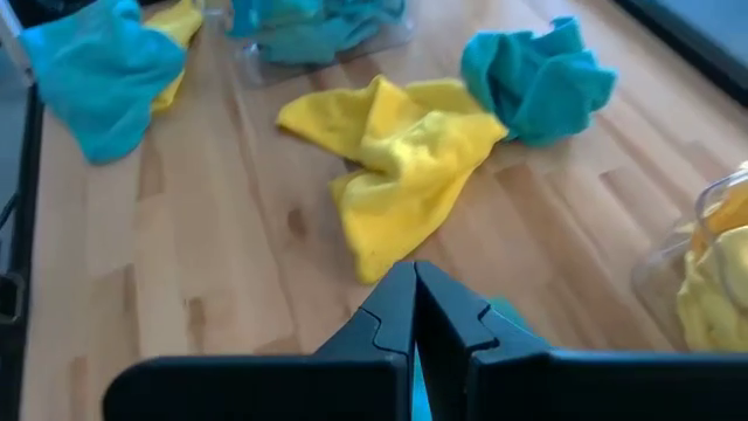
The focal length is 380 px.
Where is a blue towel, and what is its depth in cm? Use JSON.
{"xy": [108, 62], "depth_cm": 42.4}
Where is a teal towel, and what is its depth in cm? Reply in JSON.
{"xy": [539, 82], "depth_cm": 35.2}
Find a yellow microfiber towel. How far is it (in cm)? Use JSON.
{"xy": [414, 130], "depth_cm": 36.4}
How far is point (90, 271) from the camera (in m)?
0.356
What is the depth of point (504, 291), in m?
0.323
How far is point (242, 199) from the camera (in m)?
0.386
